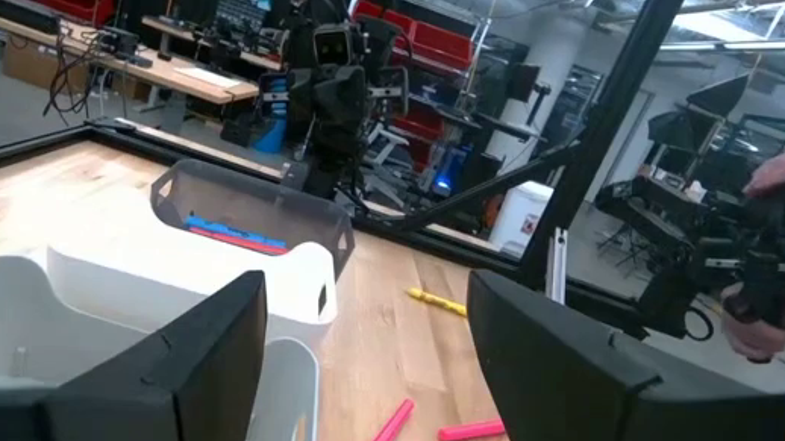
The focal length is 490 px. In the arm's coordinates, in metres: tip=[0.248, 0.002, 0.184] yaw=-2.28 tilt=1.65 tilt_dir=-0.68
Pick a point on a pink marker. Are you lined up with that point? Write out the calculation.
Pink marker: at (465, 432)
Going straight down, the gripper lands: below the image
Error right in the image ≈ 0.168 m
Error up in the image ≈ 0.227 m
Image right, in the arm's axes = (cos(yaw), sin(yaw)) = (cos(-2.28), sin(-2.28)) = (-0.651, -0.759)
Image up, in the arm's axes = (-sin(yaw), cos(yaw)) = (0.759, -0.651)
Move = error right * image right + error up * image up = 0.168 * (-0.651, -0.759) + 0.227 * (0.759, -0.651) = (0.063, -0.275) m
New position = tip + move = (0.248, 0.002) + (0.063, -0.275) = (0.311, -0.273) m
Distance to move = sqrt(0.063^2 + (-0.275)^2) = 0.282 m
Lined up (within 0.02 m)? 0.282 >= 0.02, so no
